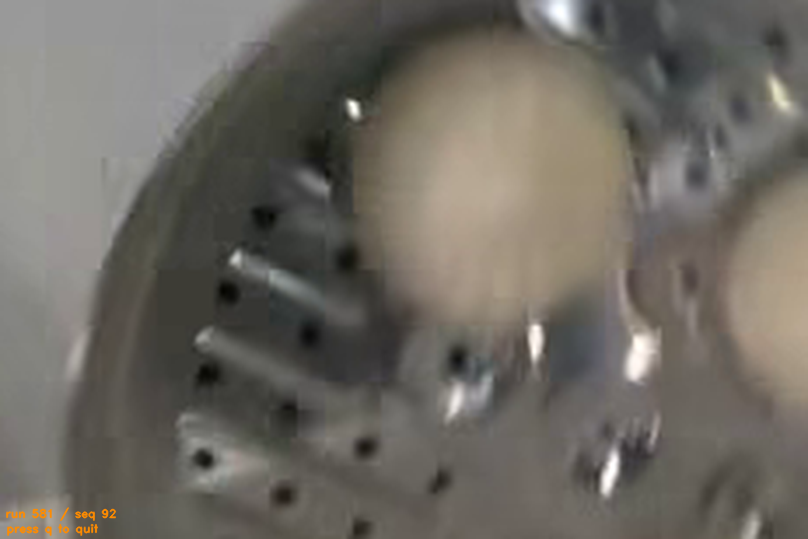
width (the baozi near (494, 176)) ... 0.07m
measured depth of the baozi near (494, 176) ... 0.29m
